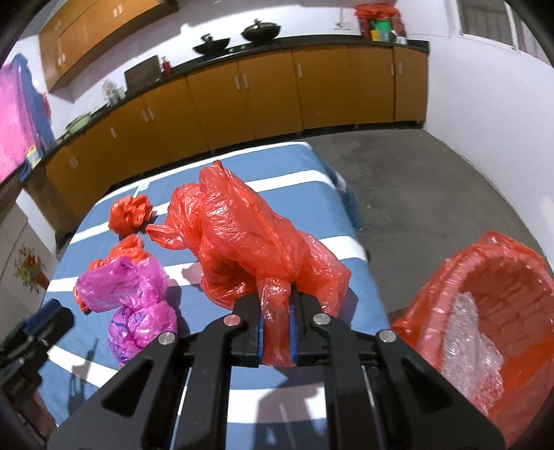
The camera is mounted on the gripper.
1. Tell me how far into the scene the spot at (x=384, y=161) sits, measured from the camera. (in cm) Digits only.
116.2
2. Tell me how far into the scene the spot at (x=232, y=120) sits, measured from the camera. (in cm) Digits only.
139.9
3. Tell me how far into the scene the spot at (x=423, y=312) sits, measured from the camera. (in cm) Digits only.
13.5
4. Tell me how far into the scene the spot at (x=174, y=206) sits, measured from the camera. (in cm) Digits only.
13.2
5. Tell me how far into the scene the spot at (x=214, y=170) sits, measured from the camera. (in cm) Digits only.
10.5
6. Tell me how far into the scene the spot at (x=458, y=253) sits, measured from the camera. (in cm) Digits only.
16.0
